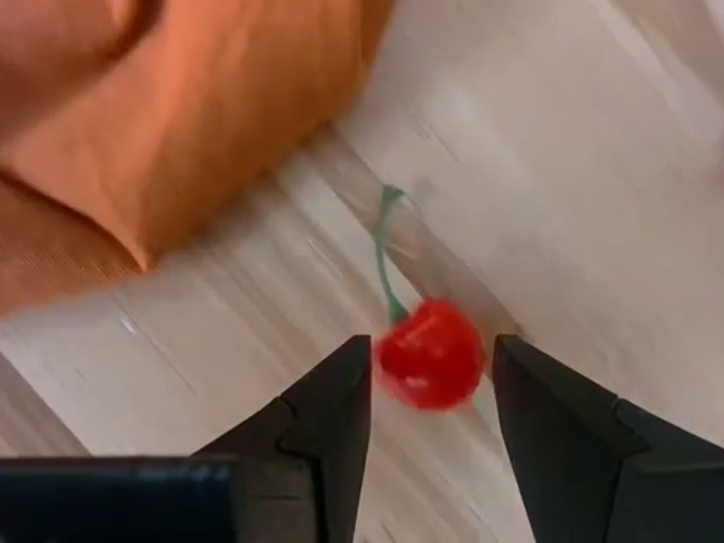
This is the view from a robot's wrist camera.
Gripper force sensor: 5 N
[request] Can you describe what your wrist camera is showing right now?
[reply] I'm looking down at a pale wooden surface, with my two dark gripper fingers at the bottom of the view. Between the fingertips is a shiny, round red object with a thin green stem, like a cherry. A piece of orange fabric lies in the upper left.
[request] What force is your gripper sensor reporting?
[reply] My gripper force sensor reads 5 N.
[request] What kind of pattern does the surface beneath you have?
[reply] Streaky wood grain
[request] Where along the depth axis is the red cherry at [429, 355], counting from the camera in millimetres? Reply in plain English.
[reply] The camera is 110 millimetres from the red cherry at [429, 355].
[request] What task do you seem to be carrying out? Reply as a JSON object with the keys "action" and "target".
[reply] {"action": "pick up", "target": "red cherry-like object with a green stem"}
